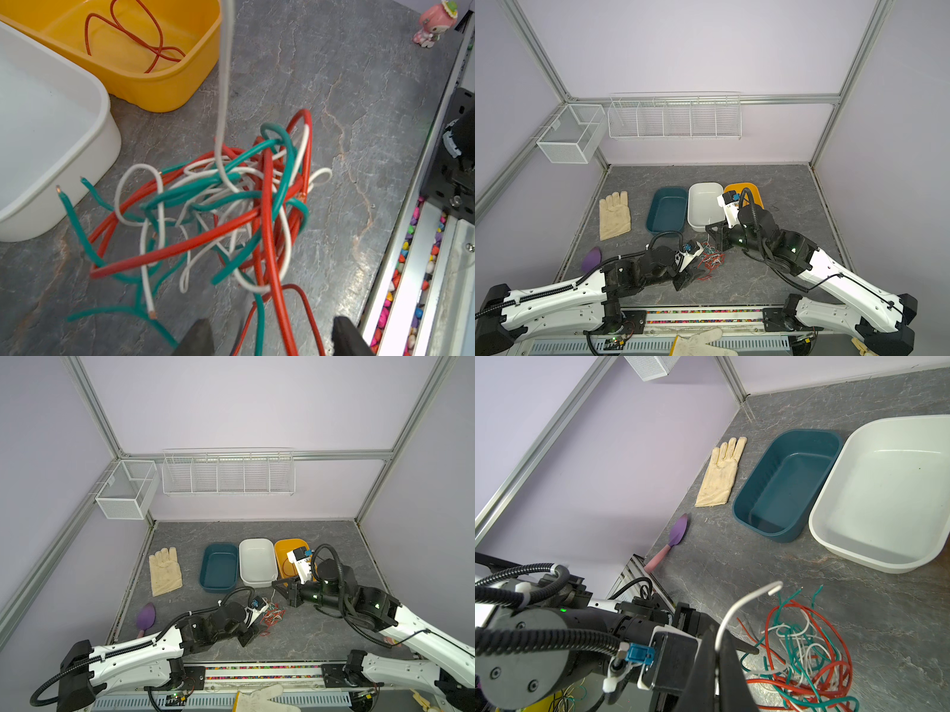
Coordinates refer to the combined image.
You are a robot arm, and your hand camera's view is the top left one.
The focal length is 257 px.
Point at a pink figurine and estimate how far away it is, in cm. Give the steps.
Location: (436, 18)
Edge pixels: (425, 12), (443, 33)
Apparent size = √((443 - 425)² + (33 - 12)²) = 28 px
Actual size ≈ 4.2 cm
Distance from the camera = focal length × actual size / apparent size = 257 × 4.2 / 28 = 38.6 cm
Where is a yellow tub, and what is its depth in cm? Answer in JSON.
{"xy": [205, 54], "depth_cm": 29.8}
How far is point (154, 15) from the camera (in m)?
0.37
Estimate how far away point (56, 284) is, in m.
0.23
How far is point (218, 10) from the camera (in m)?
0.31
